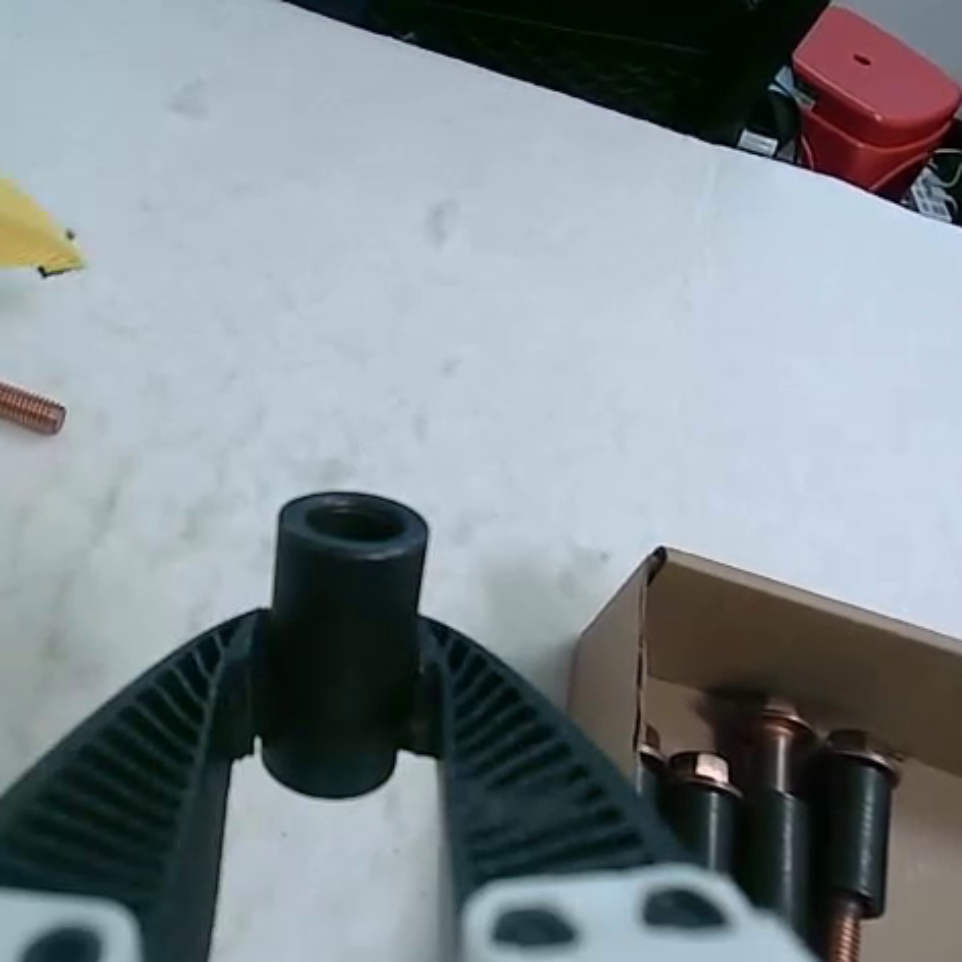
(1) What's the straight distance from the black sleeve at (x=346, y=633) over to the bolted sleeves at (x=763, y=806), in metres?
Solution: 0.156m
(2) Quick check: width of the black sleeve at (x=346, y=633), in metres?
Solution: 0.021m
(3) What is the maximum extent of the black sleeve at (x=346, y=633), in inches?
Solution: 1.7in
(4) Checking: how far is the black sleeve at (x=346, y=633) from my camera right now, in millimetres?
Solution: 122mm
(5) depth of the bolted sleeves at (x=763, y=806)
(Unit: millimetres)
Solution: 227mm
